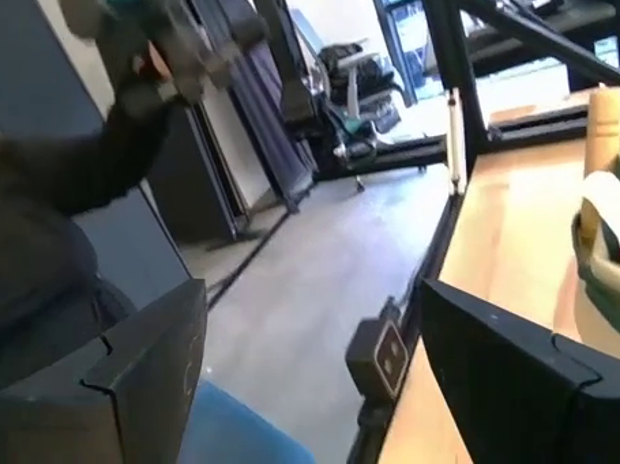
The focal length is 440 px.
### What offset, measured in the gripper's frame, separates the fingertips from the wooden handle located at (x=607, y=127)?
To get to the wooden handle located at (x=607, y=127): 18.2 cm to the right, 1.7 cm up and 16.3 cm forward.

